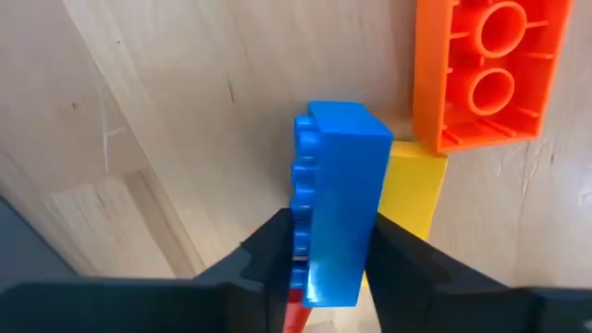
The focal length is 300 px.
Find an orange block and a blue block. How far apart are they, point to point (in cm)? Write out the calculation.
Orange block: at (490, 41), depth: about 8.5 cm
Blue block: at (344, 139), depth: about 7.9 cm
Difference in the image plane: about 5.2 cm
Depth difference = 8.5 - 7.9 = 0.6 cm
Straight-line distance = sqrt(difference in the image plane^2 + depth difference^2) = sqrt(5.2^2 + 0.6^2) = 5.2 cm
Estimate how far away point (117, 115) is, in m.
0.103
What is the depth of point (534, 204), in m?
0.126
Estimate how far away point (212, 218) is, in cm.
12.2
